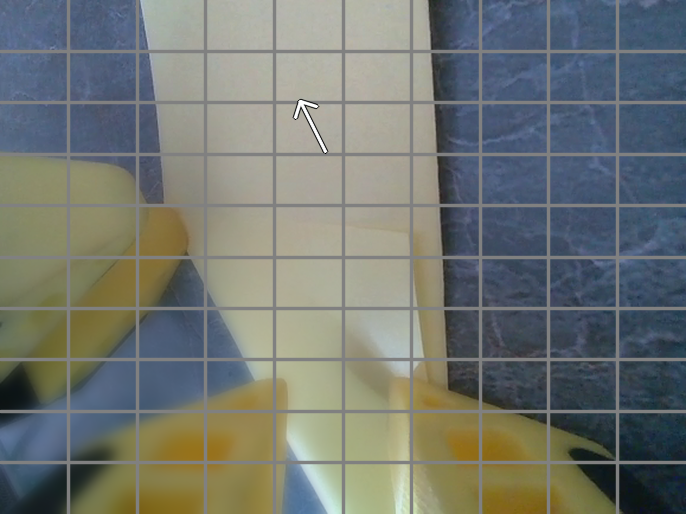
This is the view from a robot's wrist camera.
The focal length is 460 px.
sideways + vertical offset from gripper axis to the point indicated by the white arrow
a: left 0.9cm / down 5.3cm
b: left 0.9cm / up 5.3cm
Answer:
b
